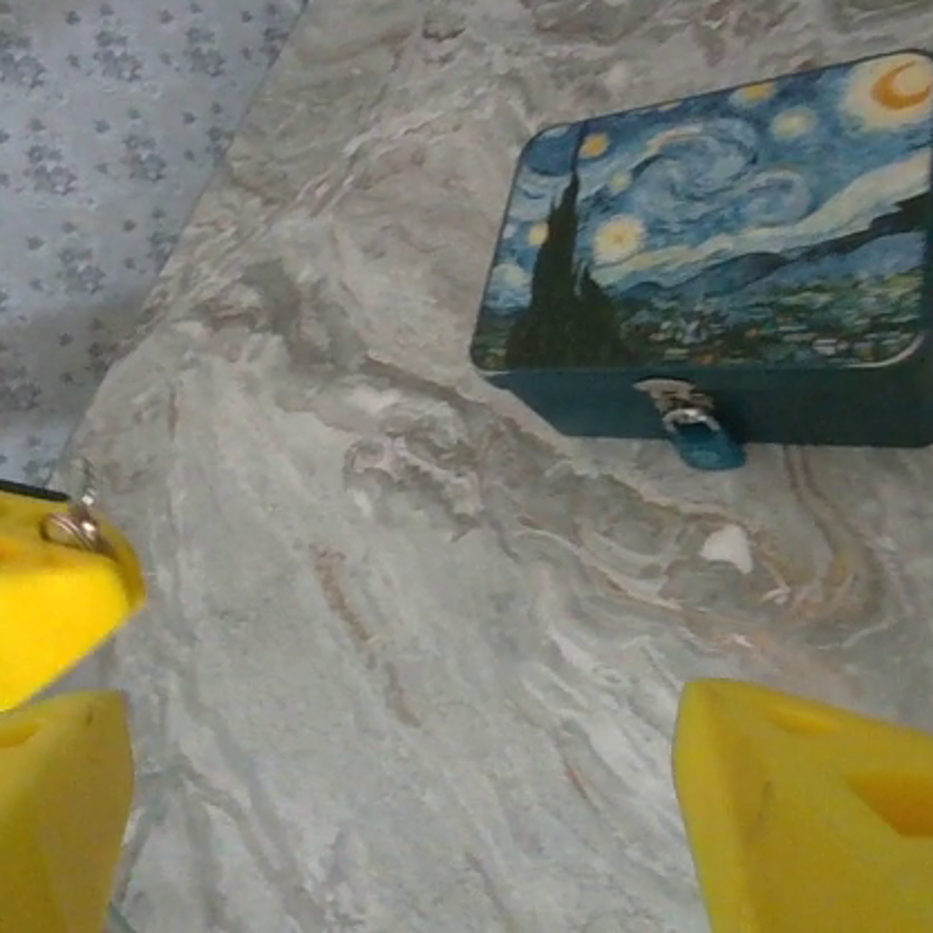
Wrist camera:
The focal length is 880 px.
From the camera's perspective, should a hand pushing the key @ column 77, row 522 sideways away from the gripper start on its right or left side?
Right.
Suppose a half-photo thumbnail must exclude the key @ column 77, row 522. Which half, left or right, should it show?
Right.
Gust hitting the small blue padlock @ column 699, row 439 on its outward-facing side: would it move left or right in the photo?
Left.
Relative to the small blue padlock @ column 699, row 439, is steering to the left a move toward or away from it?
Away from.
